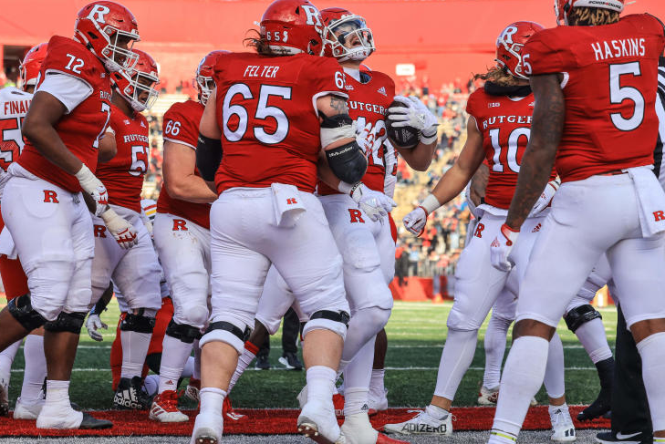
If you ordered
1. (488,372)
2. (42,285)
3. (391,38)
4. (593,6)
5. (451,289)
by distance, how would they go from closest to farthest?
(593,6), (42,285), (488,372), (451,289), (391,38)

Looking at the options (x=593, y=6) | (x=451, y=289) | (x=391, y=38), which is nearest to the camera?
(x=593, y=6)

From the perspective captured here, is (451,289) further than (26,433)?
Yes

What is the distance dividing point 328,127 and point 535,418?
3393 millimetres

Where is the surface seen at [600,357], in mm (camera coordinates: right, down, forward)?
(1490, 755, 11441)

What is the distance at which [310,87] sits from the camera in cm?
854

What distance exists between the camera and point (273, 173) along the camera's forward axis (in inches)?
335

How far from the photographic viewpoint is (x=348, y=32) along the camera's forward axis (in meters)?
10.7

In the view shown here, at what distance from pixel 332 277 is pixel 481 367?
9226 millimetres

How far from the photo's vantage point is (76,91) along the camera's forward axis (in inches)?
401

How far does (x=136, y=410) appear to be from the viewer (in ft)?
39.1

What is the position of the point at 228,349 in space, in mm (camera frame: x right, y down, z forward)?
(-422, 519, 8390)

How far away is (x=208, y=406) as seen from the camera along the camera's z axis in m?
8.13

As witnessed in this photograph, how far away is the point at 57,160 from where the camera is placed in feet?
32.5

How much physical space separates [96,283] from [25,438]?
2.75 metres

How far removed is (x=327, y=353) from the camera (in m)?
8.47

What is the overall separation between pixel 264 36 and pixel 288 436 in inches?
78.7

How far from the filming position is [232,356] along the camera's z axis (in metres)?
8.42

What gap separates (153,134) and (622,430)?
42.5 meters

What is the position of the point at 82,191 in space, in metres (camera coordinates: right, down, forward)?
(-1.29, -0.16, 10.68)

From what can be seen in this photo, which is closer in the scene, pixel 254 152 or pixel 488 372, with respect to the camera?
pixel 254 152

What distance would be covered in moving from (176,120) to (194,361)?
7.12 ft

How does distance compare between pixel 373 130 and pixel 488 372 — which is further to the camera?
pixel 488 372
